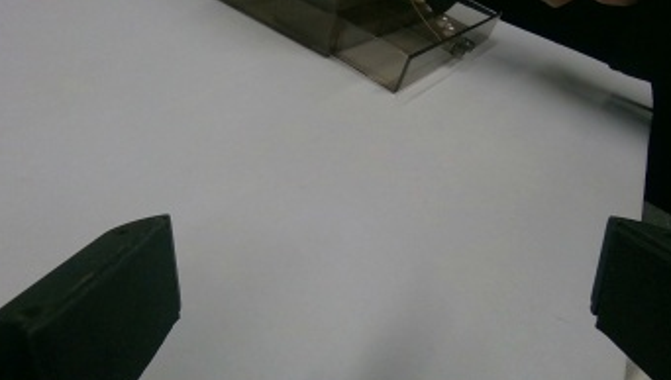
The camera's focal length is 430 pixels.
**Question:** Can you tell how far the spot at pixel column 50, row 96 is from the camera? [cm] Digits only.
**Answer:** 23.8

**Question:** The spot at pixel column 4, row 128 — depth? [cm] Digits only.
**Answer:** 21.3

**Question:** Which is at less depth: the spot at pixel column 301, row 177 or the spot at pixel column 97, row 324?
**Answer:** spot at pixel column 97, row 324

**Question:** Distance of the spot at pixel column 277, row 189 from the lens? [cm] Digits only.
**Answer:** 22.3

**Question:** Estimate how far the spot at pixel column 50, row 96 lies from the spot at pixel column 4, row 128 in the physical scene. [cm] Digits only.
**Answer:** 3.3

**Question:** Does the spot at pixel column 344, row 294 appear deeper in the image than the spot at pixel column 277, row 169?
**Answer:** no

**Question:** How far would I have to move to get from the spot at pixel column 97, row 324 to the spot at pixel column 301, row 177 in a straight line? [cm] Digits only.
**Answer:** 17.2

